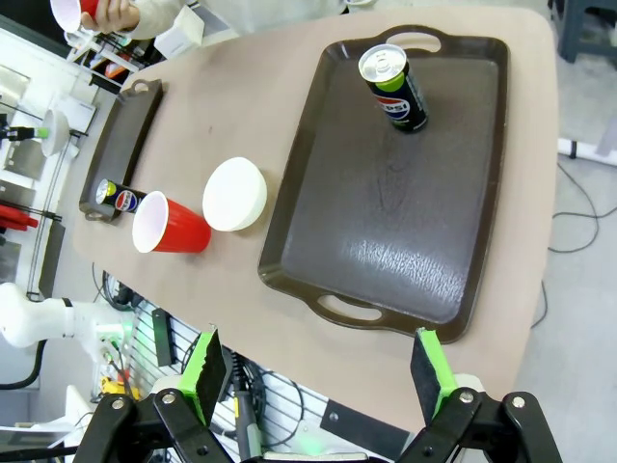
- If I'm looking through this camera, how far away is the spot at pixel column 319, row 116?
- 50.5 centimeters
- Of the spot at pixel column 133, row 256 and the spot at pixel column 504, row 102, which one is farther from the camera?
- the spot at pixel column 133, row 256
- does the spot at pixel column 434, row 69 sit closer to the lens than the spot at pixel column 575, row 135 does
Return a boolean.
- true
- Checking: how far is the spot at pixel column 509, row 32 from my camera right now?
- 37.4 centimeters
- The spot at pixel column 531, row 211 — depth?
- 33.5 centimeters
